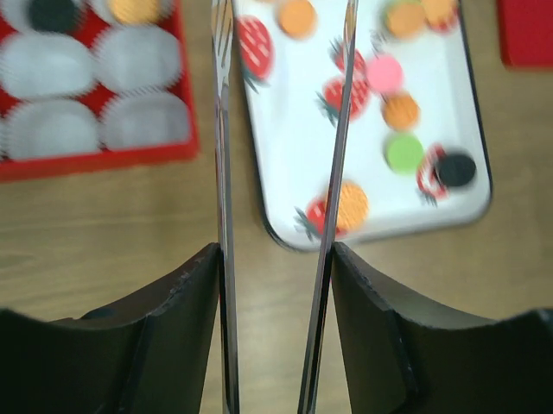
Q1. Horizontally in the photo, is the path from the white strawberry-print tray @ (292, 77) to the orange cookie @ (402, 111) to the right or to the left?
A1. right

Q2. With the red box @ (48, 167) as the reference, is the black cookie @ (56, 16) down or up on screen?
A2. up

Q3. Which horizontal direction does the red box @ (48, 167) take toward the white strawberry-print tray @ (292, 77) in this image, right or left?
A3. right

Q4. left or right: which way does the white strawberry-print tray @ (292, 77) go to reach the black cookie @ (56, 16)?
A4. left

Q5. With the gripper camera view in mind, would the orange cookie @ (402, 111) be narrower than 2 cm? Yes or no?
A5. no

Q6. As the frame is displayed, does the white strawberry-print tray @ (292, 77) sit down or up from the red box @ (48, 167)?
A6. up

Q7. With respect to the picture, does the orange cookie @ (402, 111) head down or up to reach the black cookie @ (56, 16)?
A7. up

